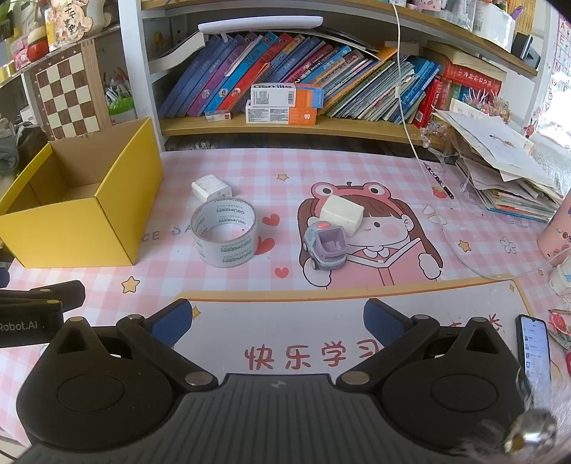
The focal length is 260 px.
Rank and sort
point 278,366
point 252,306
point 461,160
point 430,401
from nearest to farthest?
point 430,401
point 278,366
point 252,306
point 461,160

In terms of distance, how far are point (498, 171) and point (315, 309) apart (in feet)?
1.516

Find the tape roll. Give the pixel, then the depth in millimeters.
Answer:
[224, 232], 360 millimeters

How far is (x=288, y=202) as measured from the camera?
0.405 m

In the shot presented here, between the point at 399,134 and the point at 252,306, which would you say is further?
the point at 399,134

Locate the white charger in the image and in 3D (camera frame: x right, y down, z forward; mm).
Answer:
(211, 187), at (-96, -74, 385)

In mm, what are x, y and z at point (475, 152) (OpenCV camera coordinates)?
(400, -170, 403)

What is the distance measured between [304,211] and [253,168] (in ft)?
0.468

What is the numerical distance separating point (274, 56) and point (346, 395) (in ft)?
1.922

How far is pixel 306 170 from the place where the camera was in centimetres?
46.9

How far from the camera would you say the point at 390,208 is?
40.3cm

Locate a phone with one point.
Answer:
(534, 344)

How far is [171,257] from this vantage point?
1.080ft

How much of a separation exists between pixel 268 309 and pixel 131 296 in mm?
167

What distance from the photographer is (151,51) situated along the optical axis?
44.4 cm

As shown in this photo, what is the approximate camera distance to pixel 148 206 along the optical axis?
37.8 centimetres

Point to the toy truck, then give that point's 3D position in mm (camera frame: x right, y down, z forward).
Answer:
(324, 250), at (55, 13, 294)

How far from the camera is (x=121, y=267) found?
1.029 ft

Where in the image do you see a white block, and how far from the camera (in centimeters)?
(341, 213), 34.9 centimeters

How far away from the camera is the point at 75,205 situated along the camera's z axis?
0.232 metres

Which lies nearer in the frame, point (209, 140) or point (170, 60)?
point (170, 60)

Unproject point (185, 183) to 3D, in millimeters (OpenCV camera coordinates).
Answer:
(-157, -94, 439)
